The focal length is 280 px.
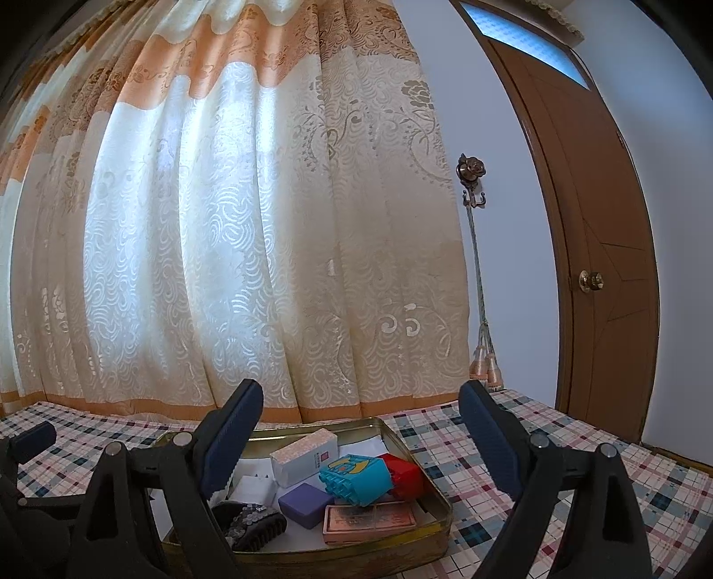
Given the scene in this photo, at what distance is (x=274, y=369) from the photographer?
0.411 m

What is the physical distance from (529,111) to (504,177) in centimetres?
34.4

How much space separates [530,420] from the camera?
33.2 cm

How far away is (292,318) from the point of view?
0.422 metres

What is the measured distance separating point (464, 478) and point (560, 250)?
0.621 m

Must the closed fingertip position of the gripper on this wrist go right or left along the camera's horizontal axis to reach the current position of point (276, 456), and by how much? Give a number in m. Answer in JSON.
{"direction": "left", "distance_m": 0.087}

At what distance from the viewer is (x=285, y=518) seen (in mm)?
175

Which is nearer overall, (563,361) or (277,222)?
(277,222)

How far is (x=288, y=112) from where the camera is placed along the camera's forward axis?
1.329 feet

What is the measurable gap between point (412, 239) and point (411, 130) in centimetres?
20.2

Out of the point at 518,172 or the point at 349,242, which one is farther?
the point at 518,172

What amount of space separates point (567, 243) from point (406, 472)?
71.4cm

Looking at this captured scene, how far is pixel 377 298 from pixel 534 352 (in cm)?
43.0

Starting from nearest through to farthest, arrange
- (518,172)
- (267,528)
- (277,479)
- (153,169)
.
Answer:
1. (267,528)
2. (277,479)
3. (153,169)
4. (518,172)

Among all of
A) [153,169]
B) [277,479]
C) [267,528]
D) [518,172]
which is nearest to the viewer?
[267,528]

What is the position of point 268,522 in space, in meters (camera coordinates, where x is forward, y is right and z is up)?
(0.161, -0.074, -0.174)

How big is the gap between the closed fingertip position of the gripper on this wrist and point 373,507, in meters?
0.150

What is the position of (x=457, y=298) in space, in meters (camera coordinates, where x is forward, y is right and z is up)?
(0.442, 0.164, 0.014)

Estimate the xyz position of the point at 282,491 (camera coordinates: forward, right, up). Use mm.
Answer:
(232, -81, -194)

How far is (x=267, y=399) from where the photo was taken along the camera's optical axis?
0.416m

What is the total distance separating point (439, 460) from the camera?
28.6 cm

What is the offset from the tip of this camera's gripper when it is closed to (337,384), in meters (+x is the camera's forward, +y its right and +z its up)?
(0.301, -0.038, -0.088)

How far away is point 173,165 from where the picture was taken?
0.360 m

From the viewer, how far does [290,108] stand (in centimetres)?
40.1

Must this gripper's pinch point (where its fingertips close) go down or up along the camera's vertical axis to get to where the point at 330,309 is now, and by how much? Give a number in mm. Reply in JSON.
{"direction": "up", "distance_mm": 32}

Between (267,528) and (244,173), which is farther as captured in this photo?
(244,173)

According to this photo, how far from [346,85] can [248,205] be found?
0.939ft
